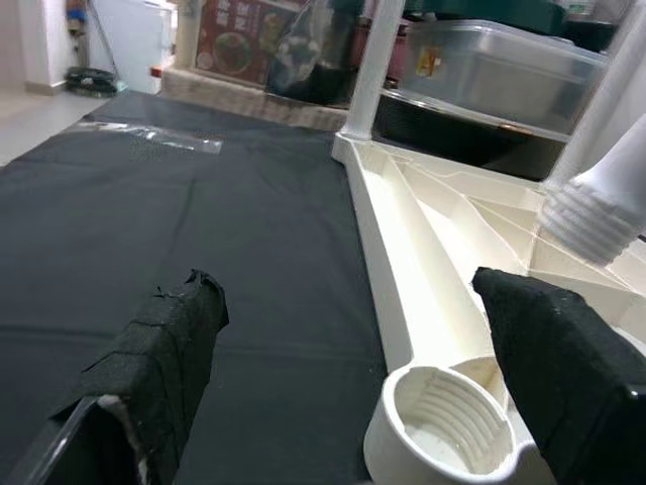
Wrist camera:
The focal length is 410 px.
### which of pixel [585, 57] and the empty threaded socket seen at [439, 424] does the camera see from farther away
The more distant is pixel [585, 57].

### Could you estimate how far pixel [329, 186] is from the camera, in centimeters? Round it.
Estimated at 49 cm.

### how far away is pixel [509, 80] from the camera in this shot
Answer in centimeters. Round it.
I'd estimate 71 cm.

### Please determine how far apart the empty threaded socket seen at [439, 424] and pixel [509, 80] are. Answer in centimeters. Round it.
I'd say 69 cm.

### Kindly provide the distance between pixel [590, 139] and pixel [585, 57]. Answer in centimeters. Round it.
Close to 21 cm.

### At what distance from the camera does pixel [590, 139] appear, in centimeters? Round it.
It's about 60 cm away.

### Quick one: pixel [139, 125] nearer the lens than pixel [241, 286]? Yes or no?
no

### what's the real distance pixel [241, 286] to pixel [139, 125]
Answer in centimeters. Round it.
Close to 35 cm.

